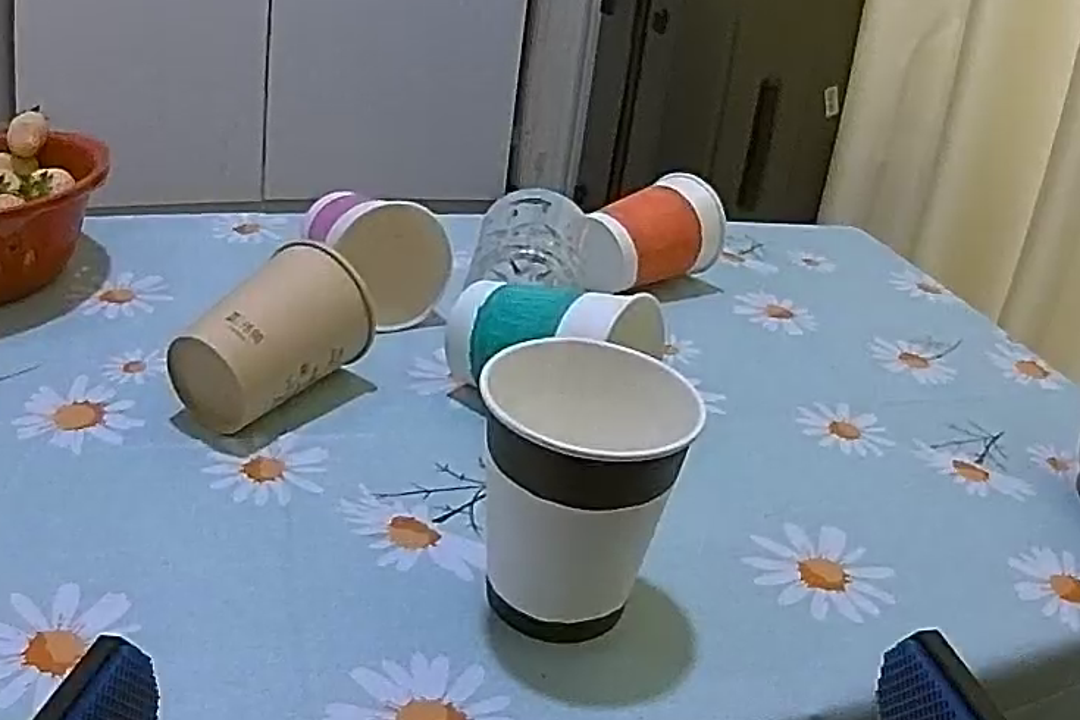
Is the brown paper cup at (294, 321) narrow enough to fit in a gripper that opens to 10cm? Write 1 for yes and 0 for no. 1
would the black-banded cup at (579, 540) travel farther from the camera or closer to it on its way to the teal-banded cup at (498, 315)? Farther.
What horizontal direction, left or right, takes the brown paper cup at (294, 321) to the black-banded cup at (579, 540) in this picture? Right.
